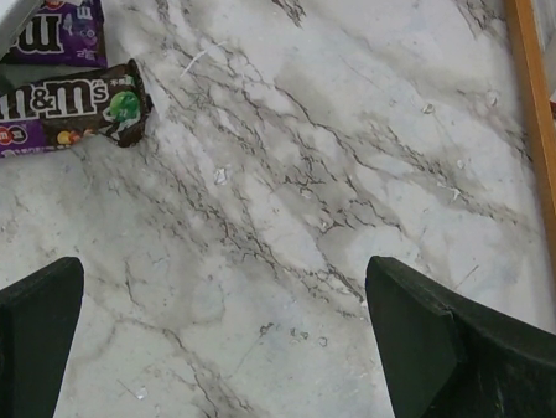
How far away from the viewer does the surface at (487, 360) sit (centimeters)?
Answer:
8.1 centimeters.
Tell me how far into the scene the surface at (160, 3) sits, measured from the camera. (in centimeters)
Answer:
That's 32.6 centimeters.
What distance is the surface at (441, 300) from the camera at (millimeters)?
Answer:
Somewhere near 106 millimeters.
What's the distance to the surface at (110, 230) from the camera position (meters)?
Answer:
0.302 meters or so.
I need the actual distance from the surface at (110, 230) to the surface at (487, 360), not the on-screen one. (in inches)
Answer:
10.3 inches
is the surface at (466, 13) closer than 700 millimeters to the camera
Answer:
yes
